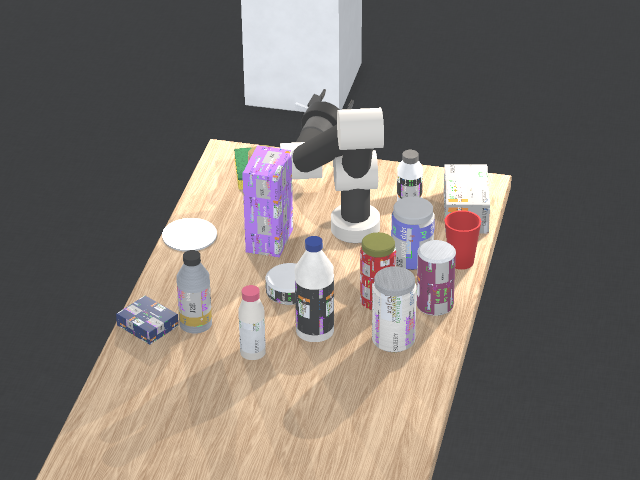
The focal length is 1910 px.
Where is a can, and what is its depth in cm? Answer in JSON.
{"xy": [435, 277], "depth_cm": 330.1}
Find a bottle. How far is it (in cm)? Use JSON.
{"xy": [314, 293], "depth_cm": 323.6}
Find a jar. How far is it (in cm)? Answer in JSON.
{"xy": [411, 229], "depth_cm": 340.4}
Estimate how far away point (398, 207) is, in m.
3.42
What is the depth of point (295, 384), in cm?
320.9
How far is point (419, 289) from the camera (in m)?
3.34
